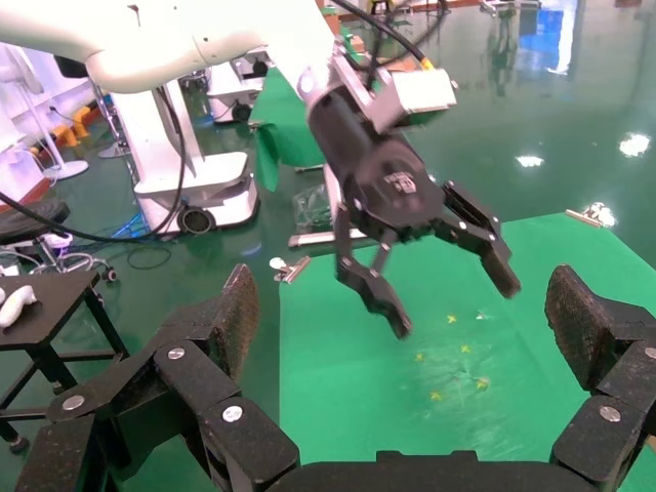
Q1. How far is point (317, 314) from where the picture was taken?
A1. 67.1 cm

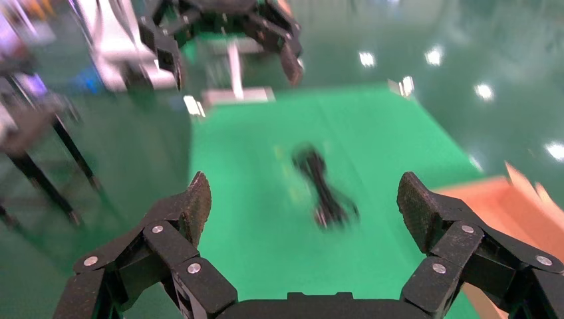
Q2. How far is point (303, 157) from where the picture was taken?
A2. 59.7 cm

